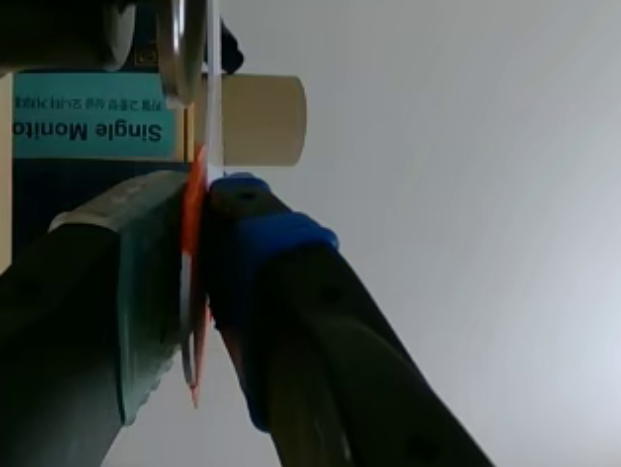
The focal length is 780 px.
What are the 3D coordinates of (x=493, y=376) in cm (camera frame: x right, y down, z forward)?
(40.4, 31.6, 176.2)

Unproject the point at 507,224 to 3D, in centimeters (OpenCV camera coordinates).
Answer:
(35.0, -1.8, 140.4)

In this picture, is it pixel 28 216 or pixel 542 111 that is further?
pixel 542 111

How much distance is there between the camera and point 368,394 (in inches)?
2.87

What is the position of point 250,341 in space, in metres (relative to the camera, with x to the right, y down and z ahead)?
(-0.008, 0.014, 0.103)

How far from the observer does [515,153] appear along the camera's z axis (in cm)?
128.5

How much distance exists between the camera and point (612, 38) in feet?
3.719

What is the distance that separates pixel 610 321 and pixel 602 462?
0.609m

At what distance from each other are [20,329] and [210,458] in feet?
6.668

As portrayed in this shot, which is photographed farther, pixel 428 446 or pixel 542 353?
pixel 542 353

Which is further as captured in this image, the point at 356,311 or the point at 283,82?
the point at 283,82

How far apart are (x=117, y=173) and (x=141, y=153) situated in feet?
0.101

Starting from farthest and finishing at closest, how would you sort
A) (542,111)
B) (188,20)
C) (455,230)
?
(455,230) > (542,111) > (188,20)

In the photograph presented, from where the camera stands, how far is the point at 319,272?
97 millimetres

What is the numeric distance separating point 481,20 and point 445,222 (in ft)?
1.339

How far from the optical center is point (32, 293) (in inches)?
3.30

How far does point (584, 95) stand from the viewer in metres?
1.205

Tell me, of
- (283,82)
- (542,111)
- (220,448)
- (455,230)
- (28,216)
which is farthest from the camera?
(220,448)

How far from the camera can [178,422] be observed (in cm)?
188.9

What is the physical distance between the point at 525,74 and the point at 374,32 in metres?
0.245

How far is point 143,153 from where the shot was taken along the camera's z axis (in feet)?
1.928

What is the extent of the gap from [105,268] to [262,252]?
0.020 meters

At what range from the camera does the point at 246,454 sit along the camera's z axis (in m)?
2.009
